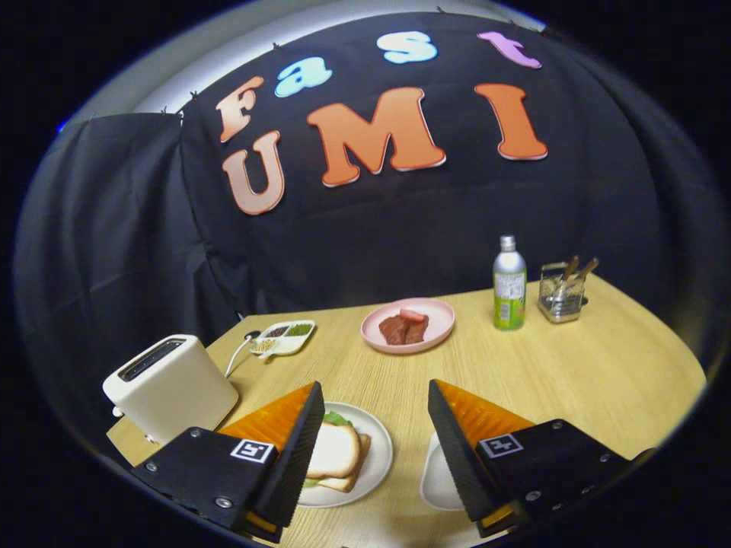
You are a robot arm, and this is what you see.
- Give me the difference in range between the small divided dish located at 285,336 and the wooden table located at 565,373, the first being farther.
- 35.2 cm.
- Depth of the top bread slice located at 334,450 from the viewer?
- 22.6 cm.
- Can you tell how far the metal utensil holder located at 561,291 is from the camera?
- 36.3 cm.
